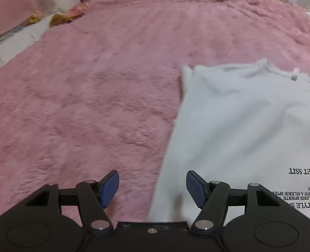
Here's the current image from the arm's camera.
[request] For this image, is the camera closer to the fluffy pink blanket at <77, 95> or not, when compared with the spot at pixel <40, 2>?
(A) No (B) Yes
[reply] B
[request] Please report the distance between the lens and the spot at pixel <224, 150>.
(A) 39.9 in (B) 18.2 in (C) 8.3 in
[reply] C
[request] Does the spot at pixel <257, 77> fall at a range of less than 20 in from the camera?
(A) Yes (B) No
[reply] A
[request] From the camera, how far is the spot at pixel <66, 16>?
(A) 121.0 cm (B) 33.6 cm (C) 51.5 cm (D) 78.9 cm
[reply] A
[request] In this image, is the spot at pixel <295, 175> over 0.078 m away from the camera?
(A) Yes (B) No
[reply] A
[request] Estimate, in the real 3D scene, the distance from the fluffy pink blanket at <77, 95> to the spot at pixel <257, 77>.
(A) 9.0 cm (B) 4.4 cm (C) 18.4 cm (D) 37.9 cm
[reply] D
